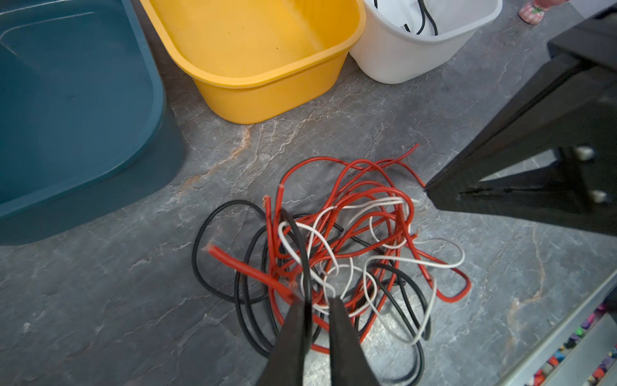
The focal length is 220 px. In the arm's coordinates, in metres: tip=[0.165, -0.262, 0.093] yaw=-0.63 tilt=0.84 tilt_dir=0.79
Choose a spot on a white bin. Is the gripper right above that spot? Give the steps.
White bin: at (393, 54)
Spot straight below the gripper: (293, 299)
Gap right in the picture ≈ 0.086 m
Gap up in the picture ≈ 0.200 m
Picture right, in the arm's axes = (cos(yaw), sin(yaw)) = (cos(-0.63), sin(-0.63)) = (0.808, -0.589)
Picture up, in the arm's axes = (-sin(yaw), cos(yaw)) = (0.589, 0.808)
Move = gap right × picture right + gap up × picture up = 0.086 × (0.808, -0.589) + 0.200 × (0.589, 0.808) = (0.187, 0.111) m
Target = tip + move = (0.165, -0.262) + (0.187, 0.111) = (0.352, -0.151) m
Distance to move = √(0.187² + 0.111²) = 0.217 m
Lined up (within 0.02 m)? 0.217 ≥ 0.02, so no
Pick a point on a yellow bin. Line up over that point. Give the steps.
Yellow bin: at (262, 52)
Spot straight below the gripper: (293, 299)
Gap right in the picture ≈ -0.041 m
Gap up in the picture ≈ 0.229 m
Picture right, in the arm's axes = (cos(yaw), sin(yaw)) = (cos(-0.63), sin(-0.63)) = (0.808, -0.589)
Picture up, in the arm's axes = (-sin(yaw), cos(yaw)) = (0.589, 0.808)
Move = gap right × picture right + gap up × picture up = -0.041 × (0.808, -0.589) + 0.229 × (0.589, 0.808) = (0.102, 0.209) m
Target = tip + move = (0.165, -0.262) + (0.102, 0.209) = (0.267, -0.053) m
Distance to move = √(0.102² + 0.209²) = 0.233 m
Lined up already (within 0.02 m)? 0.233 ≥ 0.02, so no
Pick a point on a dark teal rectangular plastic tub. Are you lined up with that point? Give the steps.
Dark teal rectangular plastic tub: at (93, 145)
Spot straight below the gripper: (293, 299)
Gap right in the picture ≈ -0.170 m
Gap up in the picture ≈ 0.113 m
Picture right, in the arm's axes = (cos(yaw), sin(yaw)) = (cos(-0.63), sin(-0.63)) = (0.808, -0.589)
Picture up, in the arm's axes = (-sin(yaw), cos(yaw)) = (0.589, 0.808)
Move = gap right × picture right + gap up × picture up = -0.170 × (0.808, -0.589) + 0.113 × (0.589, 0.808) = (-0.071, 0.191) m
Target = tip + move = (0.165, -0.262) + (-0.071, 0.191) = (0.094, -0.071) m
Distance to move = √((-0.071)² + 0.191²) = 0.204 m
Lined up (within 0.02 m)? 0.204 ≥ 0.02, so no
